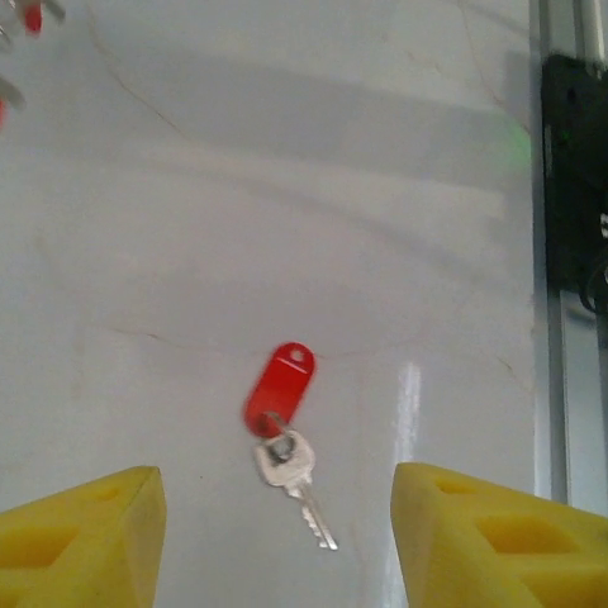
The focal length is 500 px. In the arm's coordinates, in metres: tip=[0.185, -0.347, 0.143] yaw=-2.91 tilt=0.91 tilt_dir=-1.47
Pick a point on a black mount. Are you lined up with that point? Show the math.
Black mount: at (604, 190)
Going straight down, the gripper lands at: (228, 520)
Offset right in the image ≈ 0.224 m
Offset up in the image ≈ 0.183 m
Image right, in the arm's axes = (cos(yaw), sin(yaw)) = (cos(-2.91), sin(-2.91)) = (-0.973, -0.230)
Image up, in the arm's axes = (-sin(yaw), cos(yaw)) = (0.230, -0.973)
Move = offset right · image right + offset up · image up = 0.224 · (-0.973, -0.230) + 0.183 · (0.230, -0.973) = (-0.176, -0.230) m
Goal = tip + move = (0.185, -0.347) + (-0.176, -0.230) = (0.009, -0.577) m
Distance to move = √((-0.176)² + (-0.230)²) = 0.290 m
Lined up (within 0.02 m)? 0.290 ≥ 0.02, so no
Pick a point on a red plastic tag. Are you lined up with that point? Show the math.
Red plastic tag: at (280, 384)
Going straight down, the gripper lands at: (228, 520)
Offset right in the image ≈ 0.022 m
Offset up in the image ≈ 0.059 m
Image right, in the arm's axes = (cos(yaw), sin(yaw)) = (cos(-2.91), sin(-2.91)) = (-0.973, -0.230)
Image up, in the arm's axes = (-sin(yaw), cos(yaw)) = (0.230, -0.973)
Move = offset right · image right + offset up · image up = 0.022 · (-0.973, -0.230) + 0.059 · (0.230, -0.973) = (-0.008, -0.062) m
Goal = tip + move = (0.185, -0.347) + (-0.008, -0.062) = (0.177, -0.409) m
Distance to move = √((-0.008)² + (-0.062)²) = 0.063 m
Lined up (within 0.02 m)? 0.063 ≥ 0.02, so no
